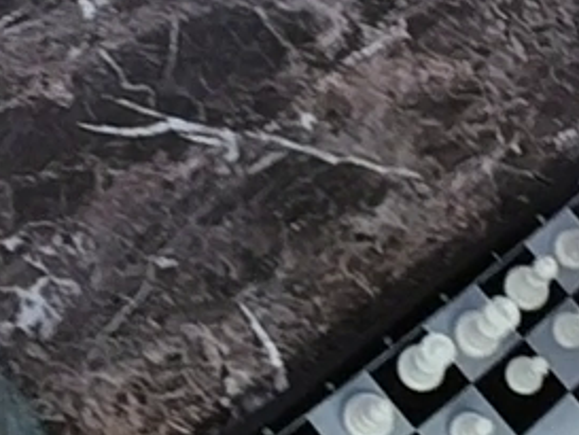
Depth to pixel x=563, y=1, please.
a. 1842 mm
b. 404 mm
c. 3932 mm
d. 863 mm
b
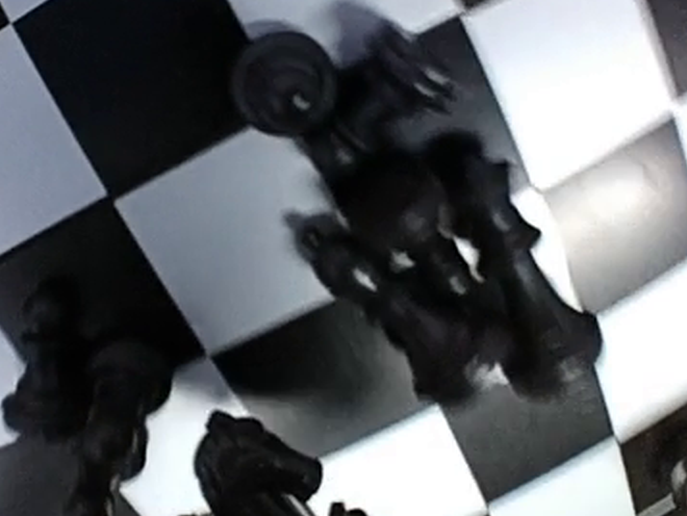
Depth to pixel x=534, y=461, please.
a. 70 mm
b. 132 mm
b
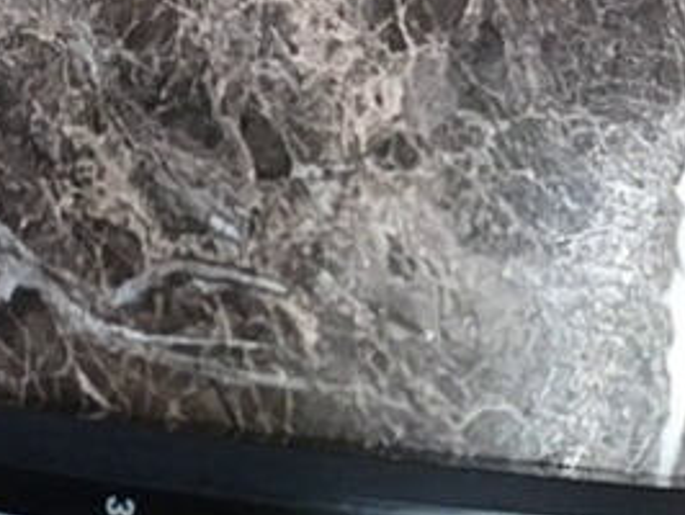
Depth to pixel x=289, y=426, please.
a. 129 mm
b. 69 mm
a
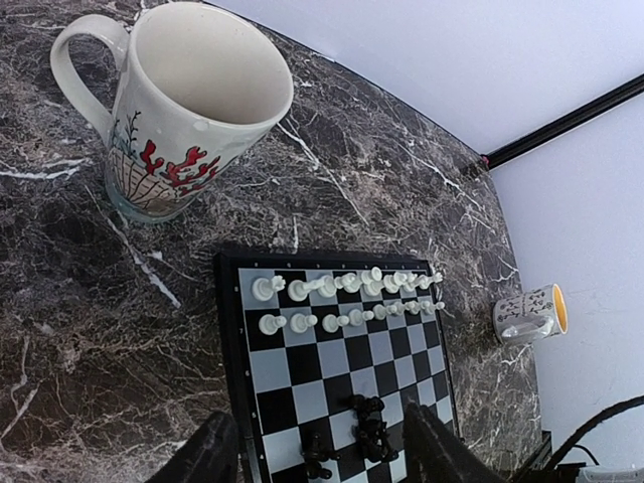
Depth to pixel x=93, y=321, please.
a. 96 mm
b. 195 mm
b
